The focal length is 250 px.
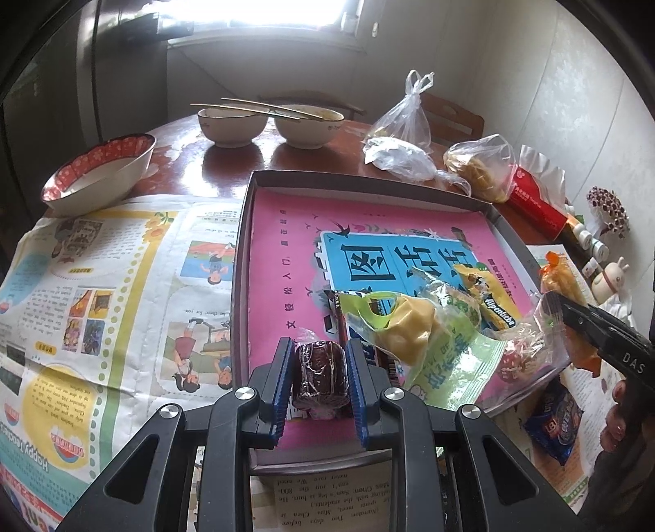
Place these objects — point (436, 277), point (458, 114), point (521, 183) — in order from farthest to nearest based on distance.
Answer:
1. point (458, 114)
2. point (521, 183)
3. point (436, 277)

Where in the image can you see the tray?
[369, 176]

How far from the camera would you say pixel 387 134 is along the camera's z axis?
405 mm

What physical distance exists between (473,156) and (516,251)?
0.230m

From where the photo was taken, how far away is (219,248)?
19.5 centimetres

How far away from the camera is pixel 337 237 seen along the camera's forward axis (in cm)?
21.3

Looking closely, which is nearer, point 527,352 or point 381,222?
point 527,352

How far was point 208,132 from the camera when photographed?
11.76 inches

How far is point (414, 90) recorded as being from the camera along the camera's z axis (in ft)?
1.116

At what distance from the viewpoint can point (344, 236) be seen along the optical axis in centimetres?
21.6

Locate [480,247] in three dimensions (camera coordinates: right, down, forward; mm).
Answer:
(183, -38, 250)

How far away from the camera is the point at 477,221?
0.274 metres

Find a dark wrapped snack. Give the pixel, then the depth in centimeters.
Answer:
[320,370], 10.7 centimeters

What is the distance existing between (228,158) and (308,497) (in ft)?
1.239

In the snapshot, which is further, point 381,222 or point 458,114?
point 458,114

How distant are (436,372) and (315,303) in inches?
3.51

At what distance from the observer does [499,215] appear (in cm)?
26.6

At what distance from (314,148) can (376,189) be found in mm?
182

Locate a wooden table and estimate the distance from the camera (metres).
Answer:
(311, 158), 0.348 metres

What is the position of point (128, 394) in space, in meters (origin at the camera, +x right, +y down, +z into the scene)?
(-0.117, 0.069, 0.108)
